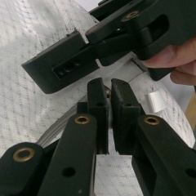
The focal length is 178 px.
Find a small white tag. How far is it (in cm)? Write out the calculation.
Location: (156, 100)
Edge pixels: (151, 92), (160, 111)
Size in pixels = √((160 - 151)² + (111 - 92)²) = 21 px
True size ≈ 1.6 cm
Distance = focal length × true size / size in pixels = 178 × 1.6 / 21 = 13.6 cm
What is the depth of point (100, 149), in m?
0.09
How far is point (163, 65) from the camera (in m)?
0.11
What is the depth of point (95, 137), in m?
0.07
